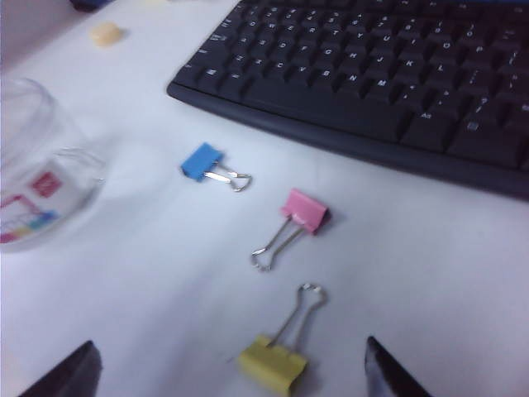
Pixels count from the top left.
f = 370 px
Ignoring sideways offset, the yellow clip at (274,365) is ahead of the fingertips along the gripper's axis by four centimetres.
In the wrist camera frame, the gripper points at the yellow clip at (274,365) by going down.
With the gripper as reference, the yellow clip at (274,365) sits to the right.
